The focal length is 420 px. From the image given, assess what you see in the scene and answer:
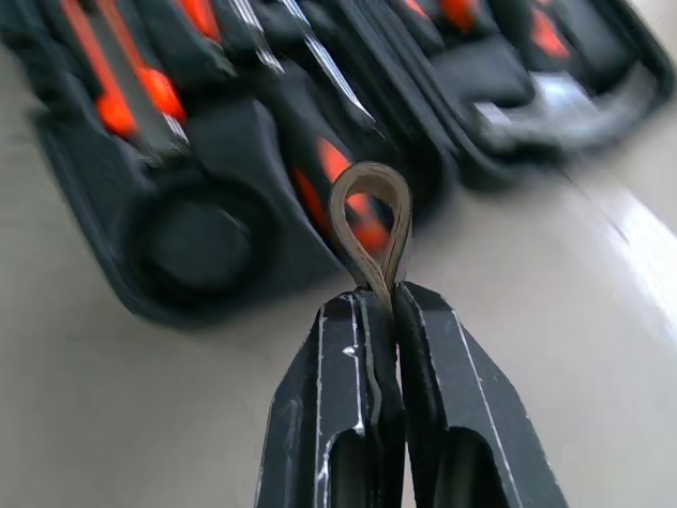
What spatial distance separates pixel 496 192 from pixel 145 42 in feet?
0.555

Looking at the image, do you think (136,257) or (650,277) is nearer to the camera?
(136,257)

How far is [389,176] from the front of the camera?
99 mm

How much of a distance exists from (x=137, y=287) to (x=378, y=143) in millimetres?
112

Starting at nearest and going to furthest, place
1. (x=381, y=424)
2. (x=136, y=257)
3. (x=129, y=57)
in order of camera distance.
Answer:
(x=381, y=424) → (x=136, y=257) → (x=129, y=57)

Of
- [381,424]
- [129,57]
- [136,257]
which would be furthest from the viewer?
[129,57]

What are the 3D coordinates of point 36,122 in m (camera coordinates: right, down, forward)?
(-0.112, -0.049, 0.153)

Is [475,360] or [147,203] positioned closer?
[475,360]

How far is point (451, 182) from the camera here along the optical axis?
166 millimetres

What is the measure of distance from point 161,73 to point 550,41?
18.0cm

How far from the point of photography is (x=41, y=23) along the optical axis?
0.174m

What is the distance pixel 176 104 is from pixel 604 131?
7.50 inches

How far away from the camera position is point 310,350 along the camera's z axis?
6.9 cm

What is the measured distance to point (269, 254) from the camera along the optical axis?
0.154m

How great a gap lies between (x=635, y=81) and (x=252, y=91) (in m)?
0.183

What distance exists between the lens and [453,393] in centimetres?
6.0

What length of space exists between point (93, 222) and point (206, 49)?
88 millimetres

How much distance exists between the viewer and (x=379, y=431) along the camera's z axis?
0.061 m

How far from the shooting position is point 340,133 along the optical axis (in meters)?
0.180

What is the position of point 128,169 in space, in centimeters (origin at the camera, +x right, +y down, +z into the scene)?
(-7.9, -3.2, 15.7)

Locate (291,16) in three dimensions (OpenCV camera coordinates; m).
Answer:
(-0.021, -0.107, 0.189)

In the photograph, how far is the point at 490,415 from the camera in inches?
2.30

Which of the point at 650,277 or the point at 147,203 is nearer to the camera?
the point at 147,203
